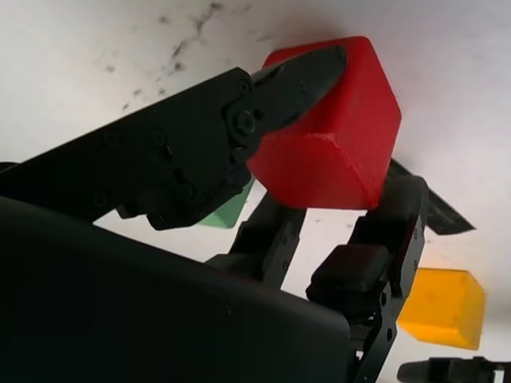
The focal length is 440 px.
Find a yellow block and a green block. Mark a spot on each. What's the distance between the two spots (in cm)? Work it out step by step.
Yellow block: at (443, 310), depth ~ 31.3 cm
Green block: at (225, 217), depth ~ 24.6 cm
Offset in the image plane ~ 15.8 cm
Depth offset = 31.3 - 24.6 = 6.7 cm
Distance = sqrt(offset in the image plane**2 + depth offset**2) = sqrt(15.8**2 + 6.7**2) = 17.2 cm
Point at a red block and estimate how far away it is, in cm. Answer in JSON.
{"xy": [340, 126], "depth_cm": 12.5}
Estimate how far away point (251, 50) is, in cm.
18.6
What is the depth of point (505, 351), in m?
0.481
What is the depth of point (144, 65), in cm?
22.0
